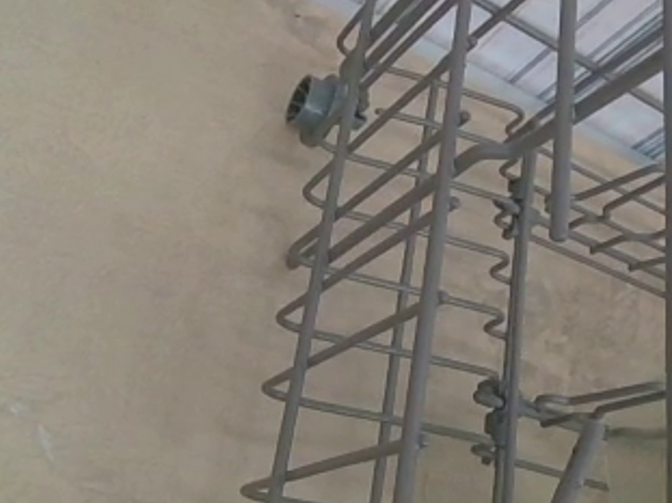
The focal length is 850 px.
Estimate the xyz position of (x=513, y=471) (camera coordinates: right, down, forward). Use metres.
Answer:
(0.078, 0.097, 0.363)

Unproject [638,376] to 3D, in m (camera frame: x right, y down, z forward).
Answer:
(0.176, 0.073, 0.473)

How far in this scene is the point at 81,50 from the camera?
0.388 m

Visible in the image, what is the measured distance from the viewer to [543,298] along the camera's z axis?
0.462 m

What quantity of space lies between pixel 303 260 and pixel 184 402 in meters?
0.086

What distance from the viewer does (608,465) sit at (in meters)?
0.380

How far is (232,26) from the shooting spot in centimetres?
43.0

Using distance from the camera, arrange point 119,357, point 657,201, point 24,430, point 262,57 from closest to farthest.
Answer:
1. point 24,430
2. point 119,357
3. point 262,57
4. point 657,201

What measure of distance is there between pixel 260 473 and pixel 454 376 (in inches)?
4.22

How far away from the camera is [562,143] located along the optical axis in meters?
0.204

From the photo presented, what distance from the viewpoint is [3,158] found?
0.355 meters

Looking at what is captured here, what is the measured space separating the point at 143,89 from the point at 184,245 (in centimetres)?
7.6

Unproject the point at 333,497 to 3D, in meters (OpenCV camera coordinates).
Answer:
(0.000, 0.106, 0.364)

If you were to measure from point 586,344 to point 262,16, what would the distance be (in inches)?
9.85

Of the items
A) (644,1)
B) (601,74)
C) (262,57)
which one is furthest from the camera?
(601,74)

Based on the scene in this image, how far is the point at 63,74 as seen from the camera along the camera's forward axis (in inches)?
14.96

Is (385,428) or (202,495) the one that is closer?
(202,495)

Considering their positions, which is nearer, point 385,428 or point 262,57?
point 385,428

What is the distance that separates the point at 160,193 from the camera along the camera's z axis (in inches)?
15.00

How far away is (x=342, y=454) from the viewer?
1.223ft

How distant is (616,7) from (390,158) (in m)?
0.166

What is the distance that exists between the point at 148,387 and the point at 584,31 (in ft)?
1.073

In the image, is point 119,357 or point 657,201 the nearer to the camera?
point 119,357
